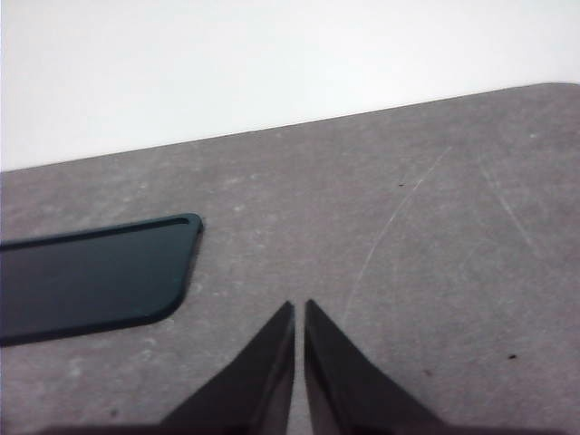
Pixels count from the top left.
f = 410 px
**camera to the black tray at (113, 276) distance pls
I need it in centimetres.**
around 37.6 cm

**Where's the black tray relative to the claw, left or right?**
left

